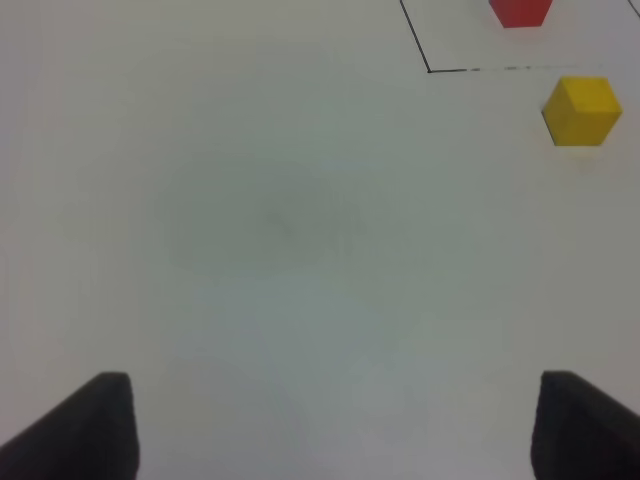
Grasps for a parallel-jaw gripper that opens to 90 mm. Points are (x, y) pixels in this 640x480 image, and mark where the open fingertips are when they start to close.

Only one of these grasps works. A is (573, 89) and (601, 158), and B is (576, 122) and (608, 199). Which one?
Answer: A

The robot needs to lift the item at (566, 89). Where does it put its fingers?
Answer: [[525, 99], [626, 145]]

